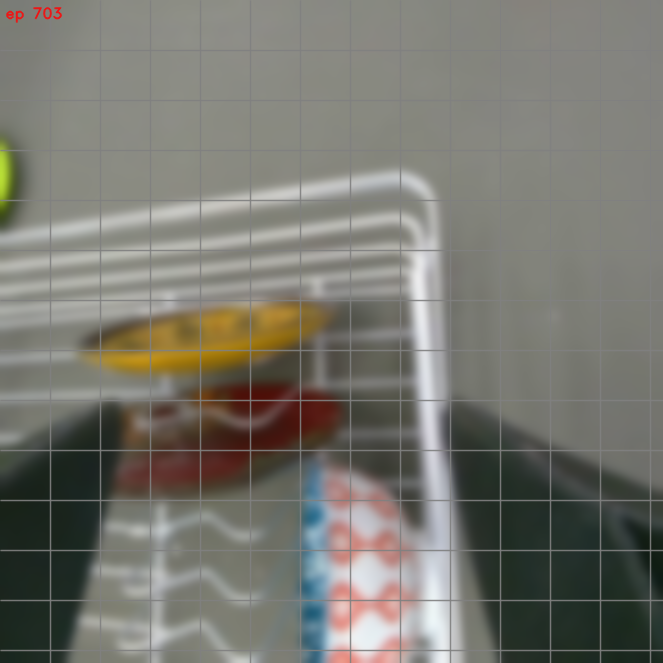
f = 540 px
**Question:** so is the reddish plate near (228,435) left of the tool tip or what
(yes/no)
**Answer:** yes

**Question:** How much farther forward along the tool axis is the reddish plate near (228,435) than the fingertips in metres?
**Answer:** 0.064 meters

